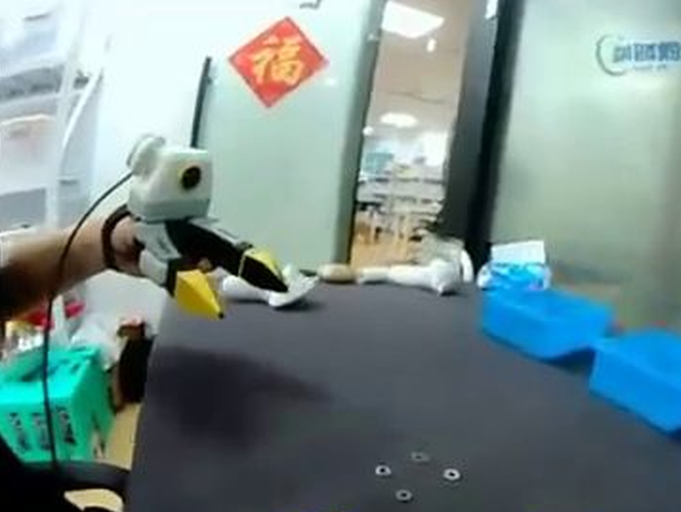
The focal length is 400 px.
- The point at <376, 428> is how far from the camera?
1: 1.4 ft
2: 0.9 ft
- 2
- Less than 10 ft from the camera: is that where the point at <193, 83> is?
1: Yes
2: No
- 1
- From the point at <657, 222>, how far is the point at <666, 96>?
1: 0.4 ft
2: 0.2 ft
3: 0.1 ft
4: 0.8 ft
- 4
- what is distance of the point at <657, 222> to the camera
1: 1.7 ft
2: 3.3 ft
3: 0.9 ft
- 1
- What is the direct line distance between the point at <266, 77> and the point at <332, 10>?
1: 2.9 ft
2: 0.4 ft
3: 1.5 ft
4: 0.7 ft
- 3
- Give the depth of the point at <666, 96> relative to the camera.
1: 0.7 ft
2: 1.6 ft
3: 1.1 ft
4: 0.5 ft
- 2
